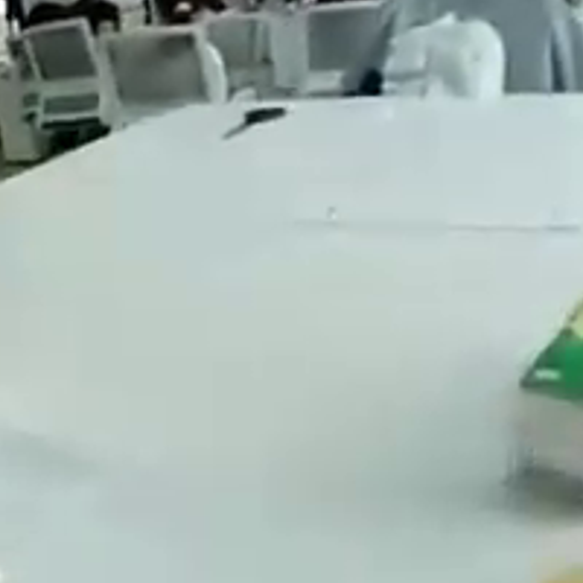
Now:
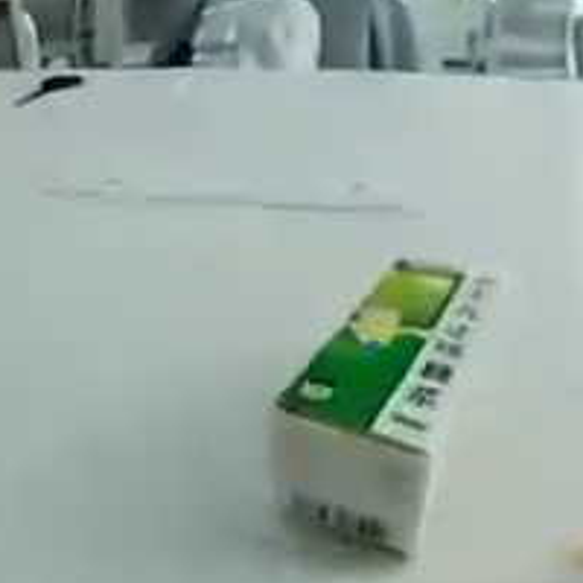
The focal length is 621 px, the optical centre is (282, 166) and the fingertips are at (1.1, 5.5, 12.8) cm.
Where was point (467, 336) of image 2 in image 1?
out of view
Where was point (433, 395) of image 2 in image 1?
out of view
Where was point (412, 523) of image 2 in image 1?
out of view
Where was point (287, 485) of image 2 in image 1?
[517, 453]
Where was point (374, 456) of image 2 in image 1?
out of view
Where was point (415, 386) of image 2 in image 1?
out of view
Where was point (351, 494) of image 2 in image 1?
[572, 455]
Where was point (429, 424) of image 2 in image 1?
out of view
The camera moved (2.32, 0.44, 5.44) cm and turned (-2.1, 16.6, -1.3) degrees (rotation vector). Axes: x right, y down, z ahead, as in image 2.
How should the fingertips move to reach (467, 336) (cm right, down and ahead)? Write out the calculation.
Match in image 1: out of view, so can't triangulate
Depth by eye ≈ 21.0 cm
Right of the camera ≈ 6.6 cm
Down from the camera ≈ 6.1 cm
Offset = (right, down, depth) - fingertips = (6.6, 6.1, 21.0) - (1.1, 5.5, 12.8) = (5.5, 0.6, 8.2) cm
Would closing now pinch that exact spot? no
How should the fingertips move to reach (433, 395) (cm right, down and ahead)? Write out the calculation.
Match in image 1: out of view, so can't triangulate
Depth by eye ≈ 18.0 cm
Right of the camera ≈ 4.7 cm
Down from the camera ≈ 7.1 cm
Offset = (right, down, depth) - fingertips = (4.7, 7.1, 18.0) - (1.1, 5.5, 12.8) = (3.6, 1.6, 5.2) cm
Would closing now pinch that exact spot? no
